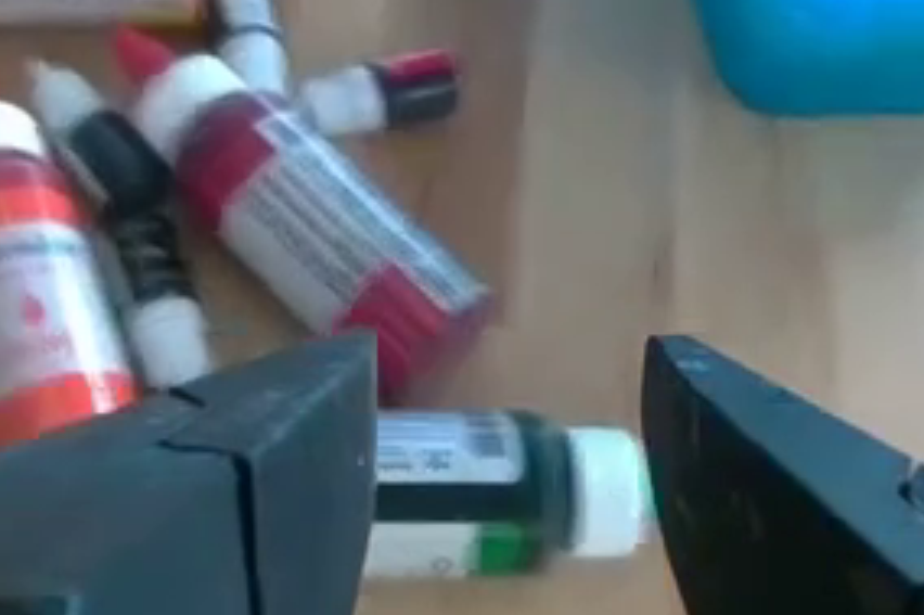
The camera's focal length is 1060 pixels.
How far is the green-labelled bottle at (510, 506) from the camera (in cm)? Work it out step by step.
True span ~ 3.3 cm
Edge pixels: (510, 411), (510, 574)
Apparent span = 574 - 411 = 163 px
Depth = focal length * true span / apparent span = 1060 * 3.3 / 163 = 21.5 cm
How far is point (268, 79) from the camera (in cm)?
27.9
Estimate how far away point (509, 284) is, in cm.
27.4
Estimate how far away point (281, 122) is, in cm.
25.0
